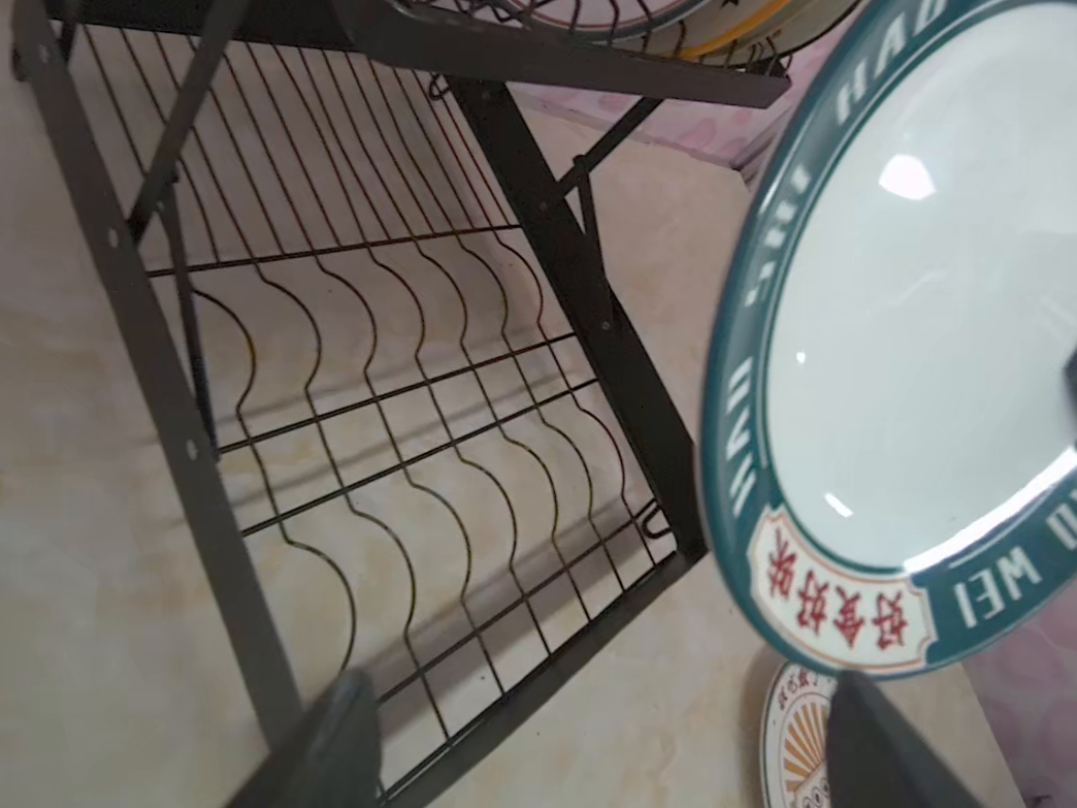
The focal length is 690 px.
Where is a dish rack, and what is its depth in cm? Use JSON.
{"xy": [427, 446], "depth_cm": 39.8}
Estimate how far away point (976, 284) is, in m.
0.187
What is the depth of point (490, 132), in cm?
52.7
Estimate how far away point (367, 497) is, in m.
0.367
